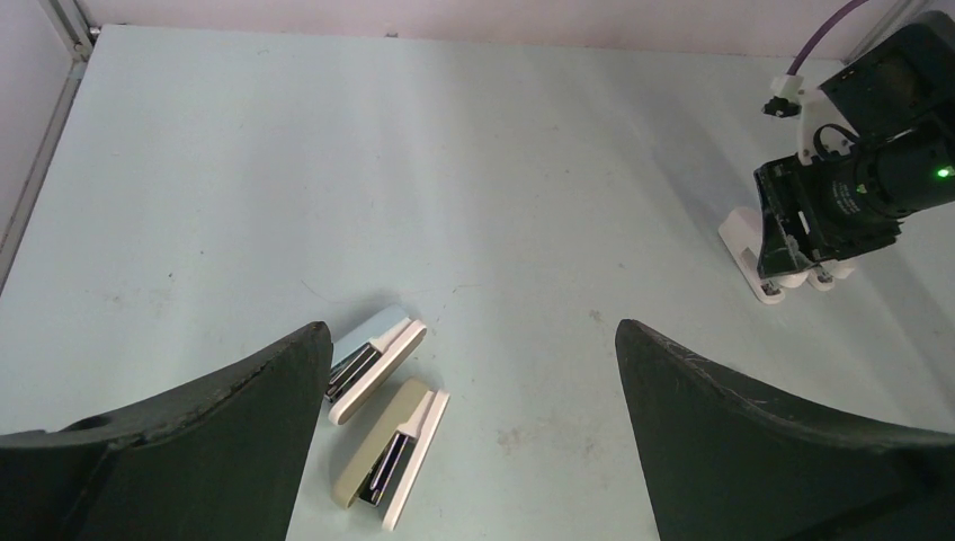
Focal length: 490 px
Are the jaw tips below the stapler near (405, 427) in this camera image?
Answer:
No
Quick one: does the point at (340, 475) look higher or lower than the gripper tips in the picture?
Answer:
Lower
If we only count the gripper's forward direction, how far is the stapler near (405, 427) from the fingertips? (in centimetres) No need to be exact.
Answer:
6 cm
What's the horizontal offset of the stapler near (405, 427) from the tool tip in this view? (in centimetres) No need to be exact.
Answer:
Left 5 cm
